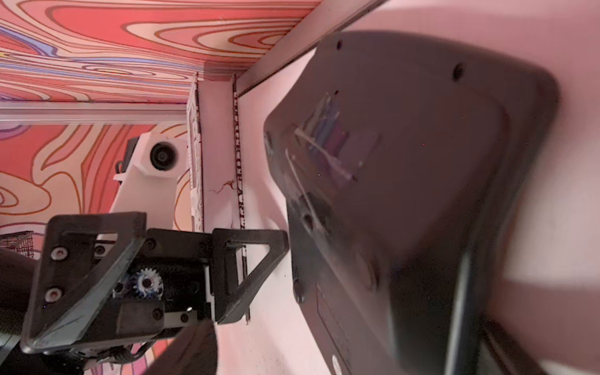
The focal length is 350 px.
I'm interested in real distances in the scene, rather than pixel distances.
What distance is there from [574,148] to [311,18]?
200mm

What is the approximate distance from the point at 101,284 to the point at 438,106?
0.662 feet

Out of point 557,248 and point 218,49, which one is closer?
point 557,248

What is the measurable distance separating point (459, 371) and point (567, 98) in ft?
0.22

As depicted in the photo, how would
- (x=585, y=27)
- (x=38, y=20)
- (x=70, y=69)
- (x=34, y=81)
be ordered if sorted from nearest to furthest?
1. (x=585, y=27)
2. (x=38, y=20)
3. (x=70, y=69)
4. (x=34, y=81)

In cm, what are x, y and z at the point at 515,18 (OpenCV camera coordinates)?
(5.5, -4.1, 8.0)

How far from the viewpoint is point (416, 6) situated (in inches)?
4.53

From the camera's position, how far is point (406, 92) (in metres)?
0.11

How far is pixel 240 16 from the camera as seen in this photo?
0.26 m

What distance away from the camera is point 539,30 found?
7.5 centimetres

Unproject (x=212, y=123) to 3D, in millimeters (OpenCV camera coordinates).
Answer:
(-93, -67, 400)

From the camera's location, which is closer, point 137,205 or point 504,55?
point 504,55

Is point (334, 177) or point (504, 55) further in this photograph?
point (334, 177)

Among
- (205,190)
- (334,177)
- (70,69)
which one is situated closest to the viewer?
(334,177)

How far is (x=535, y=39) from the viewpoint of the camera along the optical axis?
76 millimetres

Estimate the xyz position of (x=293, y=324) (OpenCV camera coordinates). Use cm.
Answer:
(-0.2, 9.0, 27.0)

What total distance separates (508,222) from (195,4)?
0.24m

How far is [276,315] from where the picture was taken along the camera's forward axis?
311 mm

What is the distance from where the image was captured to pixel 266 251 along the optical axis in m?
0.30

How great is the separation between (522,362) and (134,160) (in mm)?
295

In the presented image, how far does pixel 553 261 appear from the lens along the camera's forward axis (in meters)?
0.08

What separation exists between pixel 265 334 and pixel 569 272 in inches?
12.05

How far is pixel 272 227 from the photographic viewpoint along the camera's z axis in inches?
12.25
